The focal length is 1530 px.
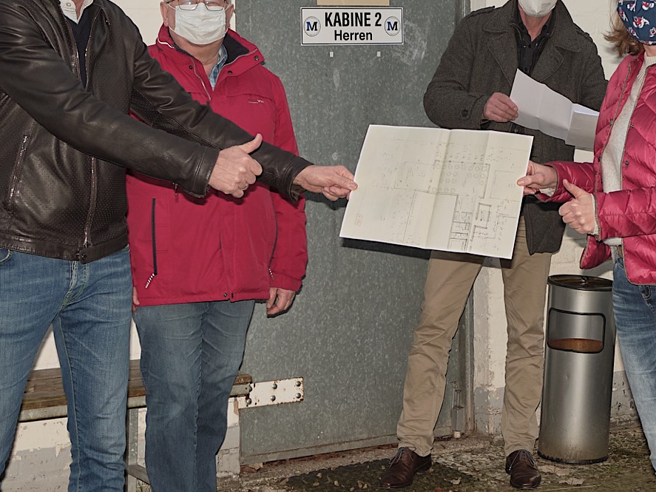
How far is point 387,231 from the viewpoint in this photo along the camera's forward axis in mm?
5043

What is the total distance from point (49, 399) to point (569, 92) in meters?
2.65

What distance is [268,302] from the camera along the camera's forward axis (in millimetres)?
6059

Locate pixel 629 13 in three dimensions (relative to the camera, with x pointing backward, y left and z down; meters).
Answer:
(-4.48, -0.89, -0.69)

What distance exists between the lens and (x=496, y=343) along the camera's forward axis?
7765 mm

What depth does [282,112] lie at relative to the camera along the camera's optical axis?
6.02m

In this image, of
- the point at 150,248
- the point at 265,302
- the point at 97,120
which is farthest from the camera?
the point at 265,302

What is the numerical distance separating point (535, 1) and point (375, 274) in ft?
5.40

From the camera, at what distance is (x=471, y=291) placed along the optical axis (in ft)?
25.1

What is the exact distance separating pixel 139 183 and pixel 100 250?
3.30 feet

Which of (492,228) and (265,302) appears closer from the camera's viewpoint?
(492,228)

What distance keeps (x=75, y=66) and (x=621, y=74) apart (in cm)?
167

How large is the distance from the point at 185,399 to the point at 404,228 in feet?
3.88

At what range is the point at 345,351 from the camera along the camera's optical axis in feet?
24.6

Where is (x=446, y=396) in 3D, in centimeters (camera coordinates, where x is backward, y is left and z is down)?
(-783, -61, 77)

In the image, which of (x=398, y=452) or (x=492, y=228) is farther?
(x=398, y=452)

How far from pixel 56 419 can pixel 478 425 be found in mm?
2254

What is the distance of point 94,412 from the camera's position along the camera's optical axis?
4664 mm

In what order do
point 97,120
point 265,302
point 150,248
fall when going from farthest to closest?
point 265,302
point 150,248
point 97,120

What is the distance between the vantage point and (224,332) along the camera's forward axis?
5.79 m

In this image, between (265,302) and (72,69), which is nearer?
(72,69)

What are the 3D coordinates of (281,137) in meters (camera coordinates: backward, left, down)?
(-6.01, 0.18, -0.42)

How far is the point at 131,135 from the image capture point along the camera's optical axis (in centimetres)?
434
